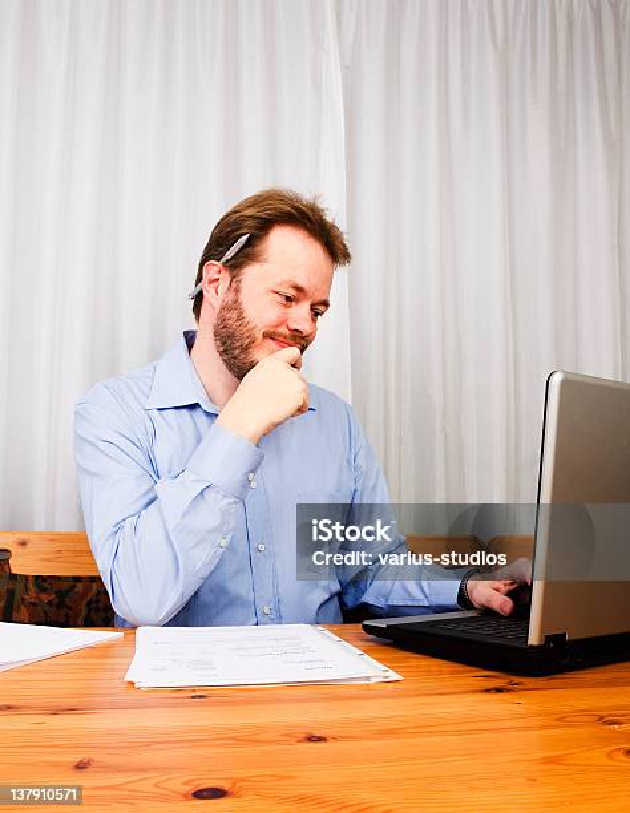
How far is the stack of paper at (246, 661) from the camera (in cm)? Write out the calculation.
Edges: (126, 673), (390, 668)
Real size ≈ 26.3 cm
Size in the image = sqrt((390 - 126)^2 + (673 - 668)^2) = 264 px
Focal length ≈ 790 px
Distance from the camera = focal length * real size / size in the image = 790 * 26.3 / 264 = 78.7 cm
